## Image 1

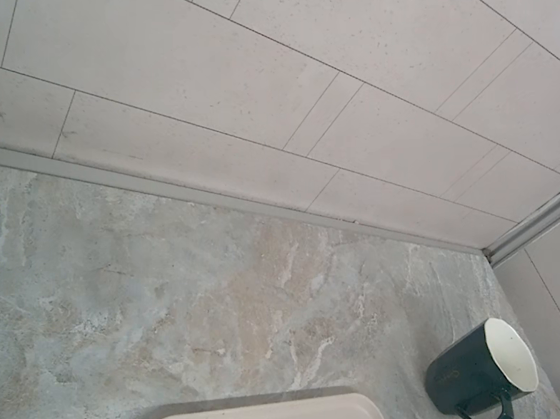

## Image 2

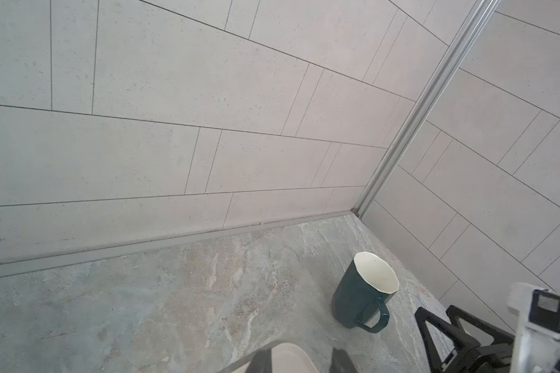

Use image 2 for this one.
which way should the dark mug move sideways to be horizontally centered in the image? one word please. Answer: Left
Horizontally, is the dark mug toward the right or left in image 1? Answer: Right
